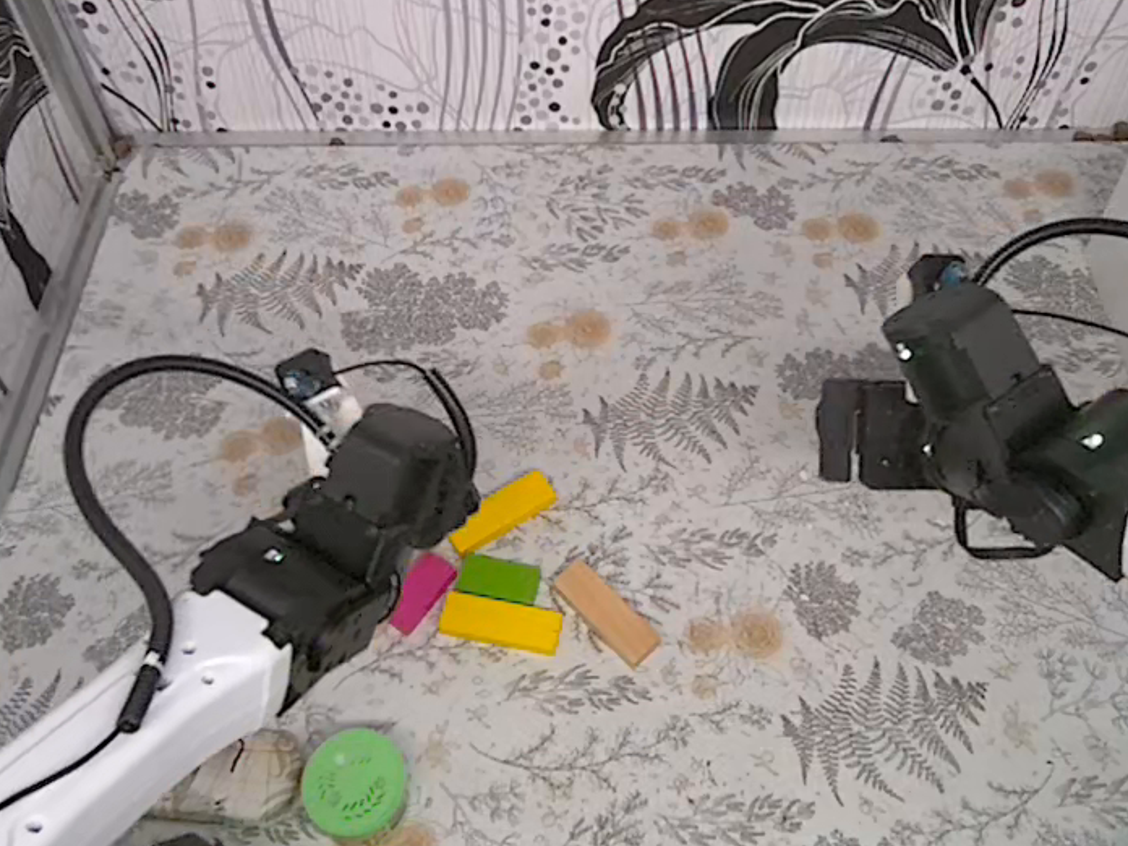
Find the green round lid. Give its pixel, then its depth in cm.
(354, 783), 79.1 cm
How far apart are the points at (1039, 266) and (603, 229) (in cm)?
41.9
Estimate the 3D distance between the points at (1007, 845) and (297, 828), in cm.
48.7
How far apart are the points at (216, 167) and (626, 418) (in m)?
0.52
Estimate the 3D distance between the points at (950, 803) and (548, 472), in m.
0.39
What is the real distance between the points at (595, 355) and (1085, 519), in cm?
55.5
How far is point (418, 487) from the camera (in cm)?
65.8
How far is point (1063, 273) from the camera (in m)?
1.13
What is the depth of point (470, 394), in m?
1.04
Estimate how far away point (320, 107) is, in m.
1.25
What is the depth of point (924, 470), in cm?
71.2
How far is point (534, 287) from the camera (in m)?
1.12
